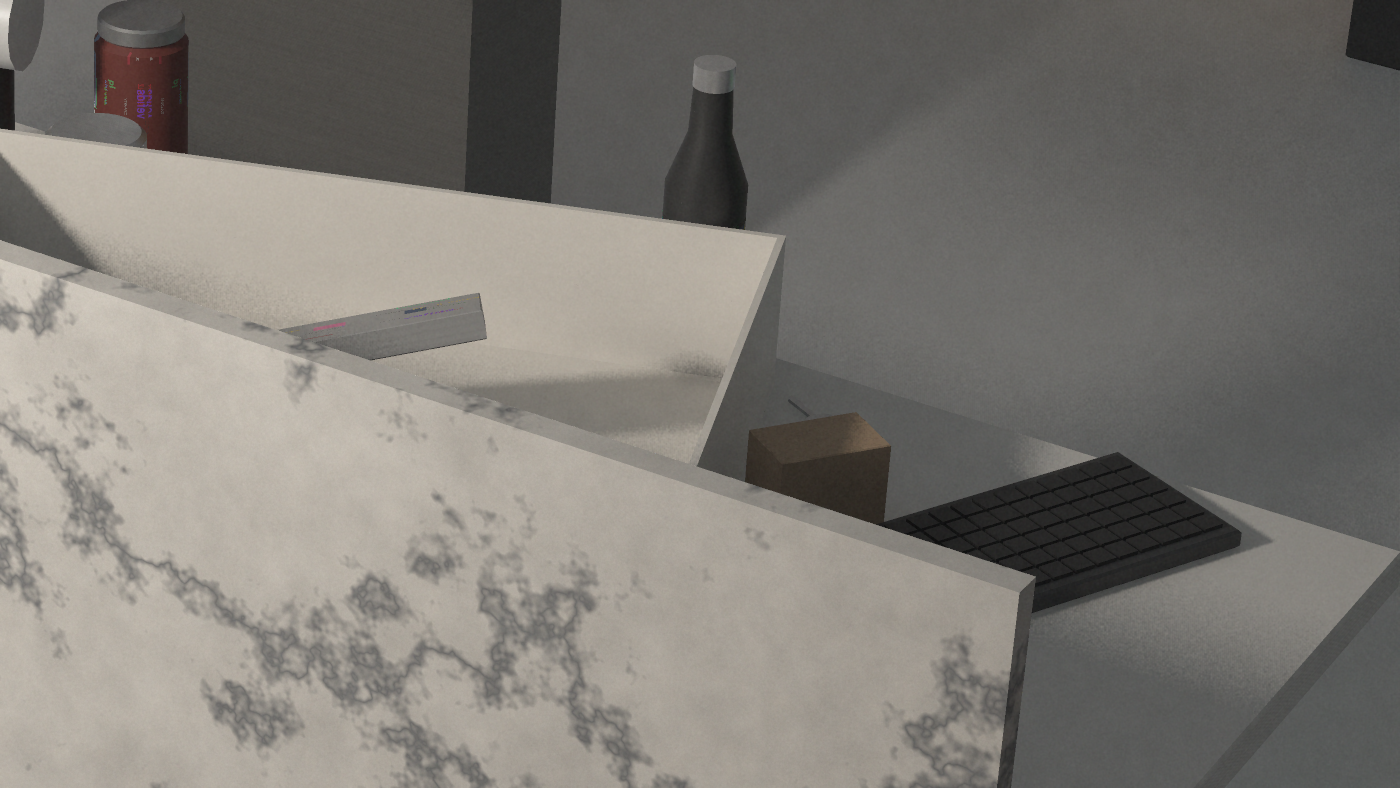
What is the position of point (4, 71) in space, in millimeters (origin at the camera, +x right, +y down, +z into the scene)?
(-520, -241, 3118)

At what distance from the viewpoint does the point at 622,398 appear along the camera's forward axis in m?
2.967

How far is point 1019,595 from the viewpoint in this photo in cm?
214.3

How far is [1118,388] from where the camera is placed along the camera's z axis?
5.054 m

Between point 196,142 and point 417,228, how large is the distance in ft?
6.061

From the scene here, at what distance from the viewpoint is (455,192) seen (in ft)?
9.776

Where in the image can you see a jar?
(144, 70)

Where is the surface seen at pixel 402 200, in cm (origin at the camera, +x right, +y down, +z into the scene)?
(-21.3, -13.9, 298.7)

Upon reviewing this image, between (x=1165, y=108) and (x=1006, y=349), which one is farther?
(x=1165, y=108)

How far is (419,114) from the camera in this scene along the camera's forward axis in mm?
4620

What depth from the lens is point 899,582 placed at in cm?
217.7

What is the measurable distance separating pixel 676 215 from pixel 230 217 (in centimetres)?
32.8

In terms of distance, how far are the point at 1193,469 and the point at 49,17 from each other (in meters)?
1.887

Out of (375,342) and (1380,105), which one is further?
(1380,105)

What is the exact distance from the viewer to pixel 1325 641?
8.979ft

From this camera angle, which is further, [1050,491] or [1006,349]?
[1006,349]

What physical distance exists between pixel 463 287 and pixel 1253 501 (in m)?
1.995

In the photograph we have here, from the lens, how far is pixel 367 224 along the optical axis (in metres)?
3.001
